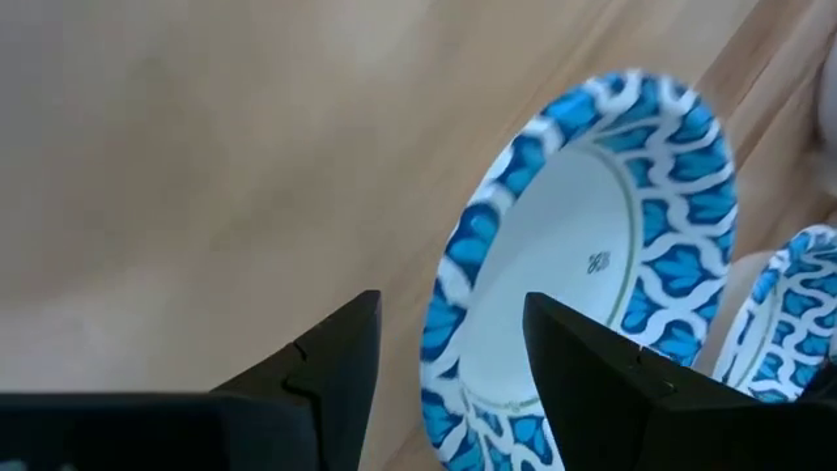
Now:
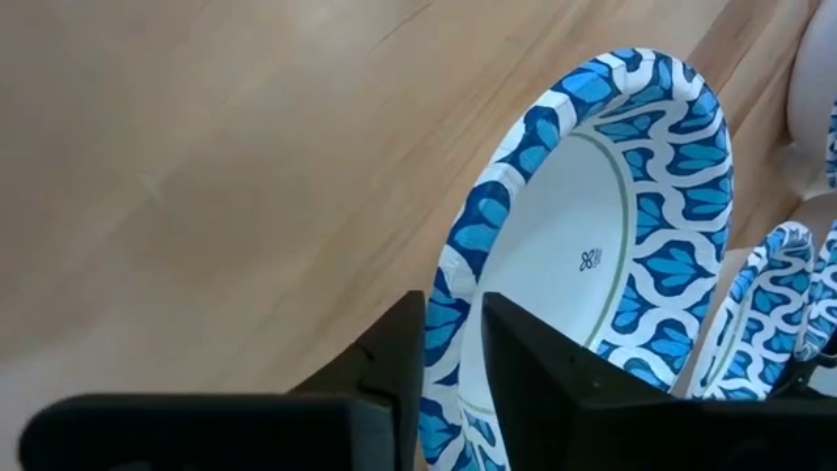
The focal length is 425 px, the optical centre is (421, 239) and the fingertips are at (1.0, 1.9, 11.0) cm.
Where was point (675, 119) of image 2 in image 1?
[670, 132]
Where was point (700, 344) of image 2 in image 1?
[717, 345]
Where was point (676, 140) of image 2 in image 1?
[674, 150]
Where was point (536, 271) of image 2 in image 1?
[541, 275]
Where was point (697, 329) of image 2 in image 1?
[705, 329]
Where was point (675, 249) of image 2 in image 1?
[681, 252]
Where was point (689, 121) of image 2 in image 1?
[685, 132]
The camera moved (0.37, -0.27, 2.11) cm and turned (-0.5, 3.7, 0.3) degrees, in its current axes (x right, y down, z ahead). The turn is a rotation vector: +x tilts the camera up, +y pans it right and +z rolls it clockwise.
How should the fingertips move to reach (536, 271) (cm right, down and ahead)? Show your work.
Same point in image 1: (541, 275)
Lens distortion: too large to triangulate
Depth ≈ 17.6 cm
Right of the camera = (x - centre x) × depth / focal length = (536 - 421) × 17.6 / 425 = 4.8 cm
Down from the camera = (y - centre y) × depth / focal length = (271 - 239) × 17.6 / 425 = 1.3 cm
From the fingertips = (right, down, depth) - fingertips = (4.8, 1.3, 17.6) - (1.0, 1.9, 11.0) = (3.8, -0.6, 6.6) cm
Would closing now pinch that exact spot? no
